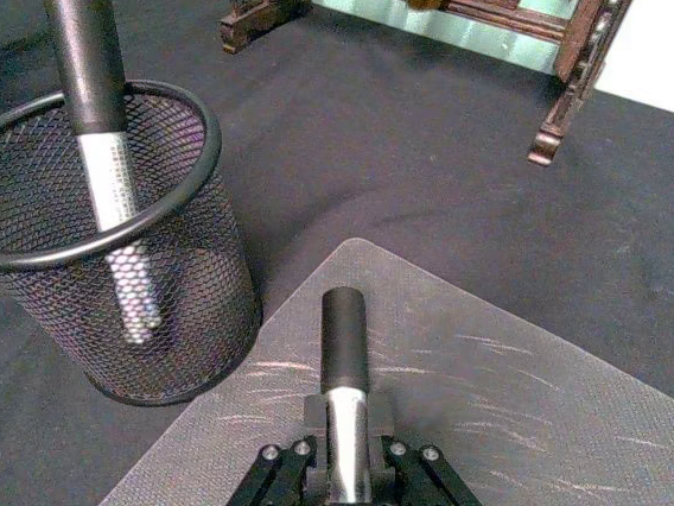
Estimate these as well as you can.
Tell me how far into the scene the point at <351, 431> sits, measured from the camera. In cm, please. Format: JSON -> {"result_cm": 14.7}
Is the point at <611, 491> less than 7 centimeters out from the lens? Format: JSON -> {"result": false}
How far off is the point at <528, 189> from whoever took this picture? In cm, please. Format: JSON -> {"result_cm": 26.8}
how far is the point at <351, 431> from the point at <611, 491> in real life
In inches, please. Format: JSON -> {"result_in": 3.9}
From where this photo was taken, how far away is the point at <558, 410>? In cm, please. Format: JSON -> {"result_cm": 18.6}
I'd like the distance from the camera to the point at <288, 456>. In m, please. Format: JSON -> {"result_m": 0.133}
